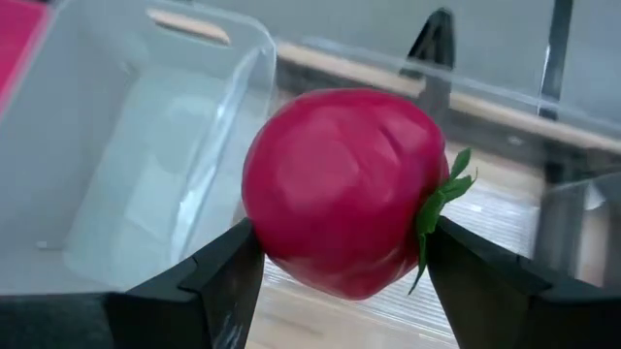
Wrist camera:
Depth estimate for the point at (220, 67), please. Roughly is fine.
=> Looks like 24 cm.
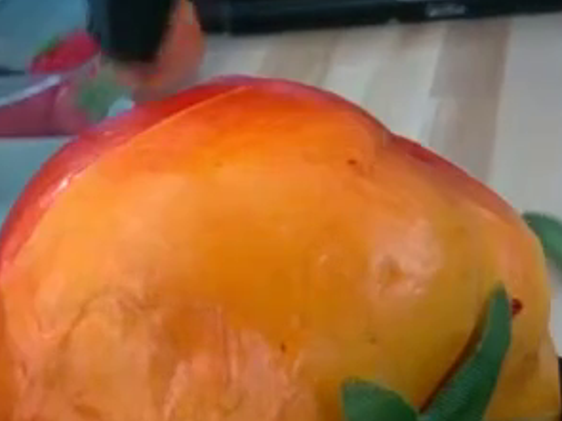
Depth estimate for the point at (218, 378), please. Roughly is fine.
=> Looks like 6 cm.
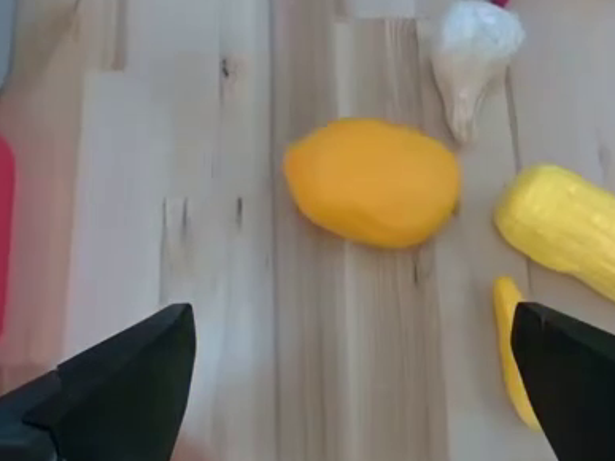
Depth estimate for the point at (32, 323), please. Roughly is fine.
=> Looks like 24 cm.
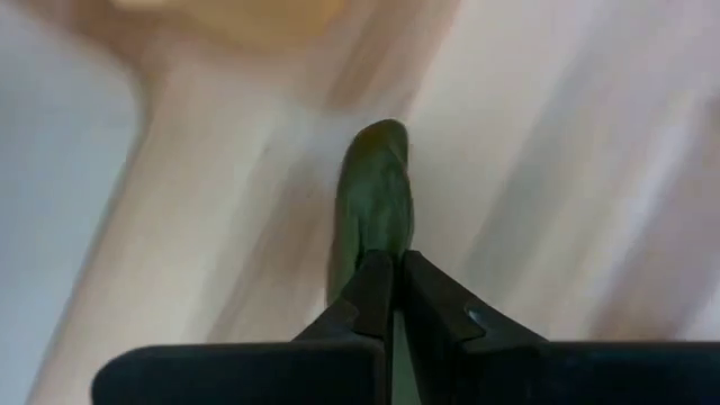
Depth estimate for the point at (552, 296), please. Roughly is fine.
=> Looks like 14 cm.
